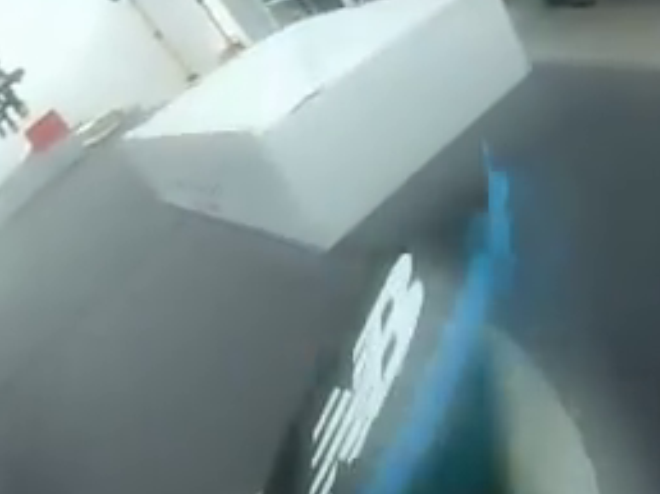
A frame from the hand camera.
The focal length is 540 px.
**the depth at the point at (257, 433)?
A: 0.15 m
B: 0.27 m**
B

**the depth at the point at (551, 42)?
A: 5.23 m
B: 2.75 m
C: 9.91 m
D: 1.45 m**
B

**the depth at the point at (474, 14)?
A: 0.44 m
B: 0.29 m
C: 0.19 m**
A

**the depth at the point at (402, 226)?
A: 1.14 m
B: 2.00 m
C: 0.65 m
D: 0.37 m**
D

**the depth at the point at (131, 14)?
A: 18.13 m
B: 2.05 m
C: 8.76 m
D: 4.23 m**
D

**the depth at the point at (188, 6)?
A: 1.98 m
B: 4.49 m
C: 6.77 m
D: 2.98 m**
B

